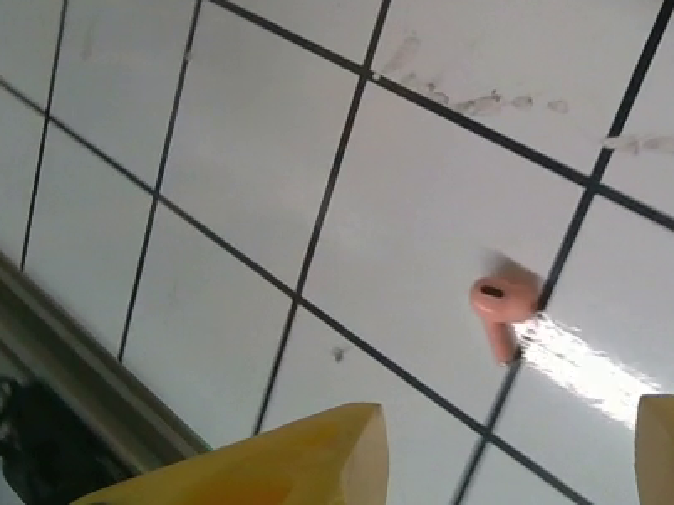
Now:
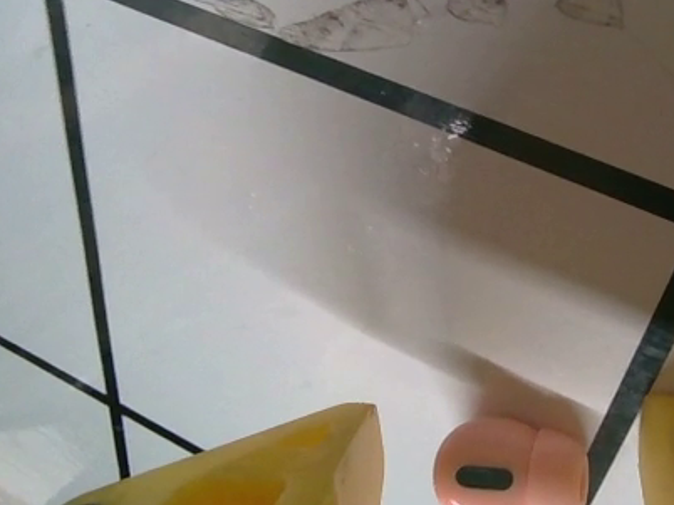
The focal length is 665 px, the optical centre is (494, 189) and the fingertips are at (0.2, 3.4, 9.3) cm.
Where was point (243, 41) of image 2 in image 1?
[435, 108]
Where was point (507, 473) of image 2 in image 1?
[501, 292]
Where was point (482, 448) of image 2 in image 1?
[493, 283]
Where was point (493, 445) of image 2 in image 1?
[498, 283]
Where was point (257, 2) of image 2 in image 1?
[444, 94]
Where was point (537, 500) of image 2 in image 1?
[512, 307]
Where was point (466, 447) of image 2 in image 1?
[487, 281]
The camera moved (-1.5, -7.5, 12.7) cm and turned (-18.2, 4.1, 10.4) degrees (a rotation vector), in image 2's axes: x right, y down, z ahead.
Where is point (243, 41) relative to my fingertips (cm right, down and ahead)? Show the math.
Same point in image 1: (435, 108)
Lens distortion: small
Corrected for the turn = (435, 108) rotated by (18.2, -4.1, -10.4) degrees = (343, -106)
Disparity in y = -106 − 41 = -147 px
Pixels from centre = -106 − 189 = -295 px
Depth = (focal length × move down − pixels from centre × move ahead) ÷ disparity = (665 × (-7.5) − (-295) × 12.7) ÷ (-147) = (-4987.5 − (-3746.5)) ÷ (-147) = -1241 ÷ (-147) = 8.4 cm
Right of the camera = (x − centre x) × depth ÷ focal length = (243 − 494) × 8.4 ÷ 665 = -3.2 cm
Down from the camera = (y − centre y) × depth ÷ focal length = (41 − 189) × 8.4 ÷ 665 = -1.9 cm
Offset = (right, down, depth) − fingertips = (-3.2, -1.9, 8.4) − (0.2, 3.4, 9.3) = (-3.4, -5.3, -0.9) cm
Between the fingers? no
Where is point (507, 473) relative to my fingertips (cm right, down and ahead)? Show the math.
Same point in image 1: (501, 292)
Lens distortion: small
Corrected for the turn = (501, 292) rotated by (18.2, -4.1, -10.4) degrees = (452, 81)
Disparity in y = 81 − 473 = -392 px
Pixels from centre = 81 − 189 = -108 px
Depth = (focal length × move down − pixels from centre × move ahead) ÷ disparity = (665 × (-7.5) − (-108) × 12.7) ÷ (-392) = (-4987.5 − (-1371.6)) ÷ (-392) = -3615.9 ÷ (-392) = 9.2 cm
Right of the camera = (x − centre x) × depth ÷ focal length = (507 − 494) × 9.2 ÷ 665 = 0.2 cm
Down from the camera = (y − centre y) × depth ÷ focal length = (473 − 189) × 9.2 ÷ 665 = 3.9 cm
Offset = (right, down, depth) − fingertips = (0.2, 3.9, 9.2) − (0.2, 3.4, 9.3) = (0.0, 0.5, -0.1) cm
Between the fingers? yes
